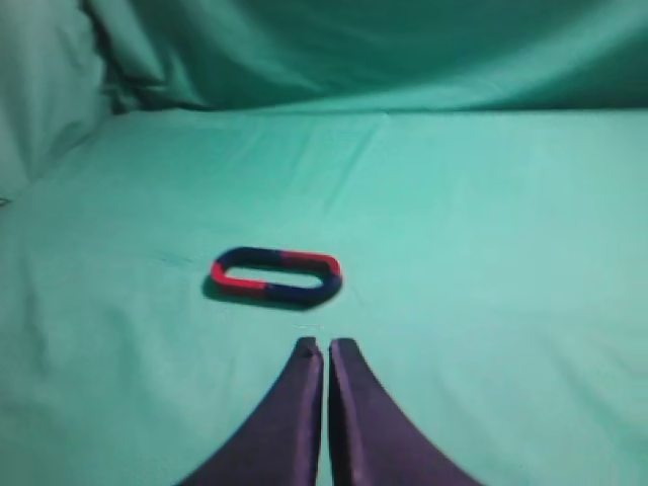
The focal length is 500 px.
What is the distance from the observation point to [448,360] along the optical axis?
0.45 m

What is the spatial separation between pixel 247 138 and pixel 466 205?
1.426ft

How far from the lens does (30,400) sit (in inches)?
20.91

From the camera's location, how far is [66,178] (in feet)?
3.06

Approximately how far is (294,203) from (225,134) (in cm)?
29.5

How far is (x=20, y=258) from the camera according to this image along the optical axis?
75.4 centimetres

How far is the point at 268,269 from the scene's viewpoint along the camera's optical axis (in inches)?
23.32

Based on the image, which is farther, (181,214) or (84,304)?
(181,214)

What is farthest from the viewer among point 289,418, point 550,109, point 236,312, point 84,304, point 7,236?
point 7,236

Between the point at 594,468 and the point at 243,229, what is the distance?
47.1 cm

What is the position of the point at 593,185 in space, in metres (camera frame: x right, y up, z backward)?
(0.304, 0.044, -0.569)

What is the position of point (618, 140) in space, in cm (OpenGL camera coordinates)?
(36.0, 10.4, -61.8)

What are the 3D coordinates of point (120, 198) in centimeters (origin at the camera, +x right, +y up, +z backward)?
(-33.9, 4.3, -82.4)

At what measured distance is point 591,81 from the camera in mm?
671

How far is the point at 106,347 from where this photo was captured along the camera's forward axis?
56.6cm

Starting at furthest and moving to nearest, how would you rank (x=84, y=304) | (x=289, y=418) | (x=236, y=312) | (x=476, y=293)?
(x=84, y=304) > (x=236, y=312) > (x=476, y=293) > (x=289, y=418)

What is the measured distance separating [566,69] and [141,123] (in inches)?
31.73

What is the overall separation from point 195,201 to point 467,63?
17.85 inches

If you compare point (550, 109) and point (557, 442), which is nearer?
point (557, 442)

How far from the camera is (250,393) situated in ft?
1.56

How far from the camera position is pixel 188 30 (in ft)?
2.98

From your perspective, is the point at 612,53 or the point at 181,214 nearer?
the point at 612,53

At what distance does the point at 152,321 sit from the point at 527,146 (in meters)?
0.52
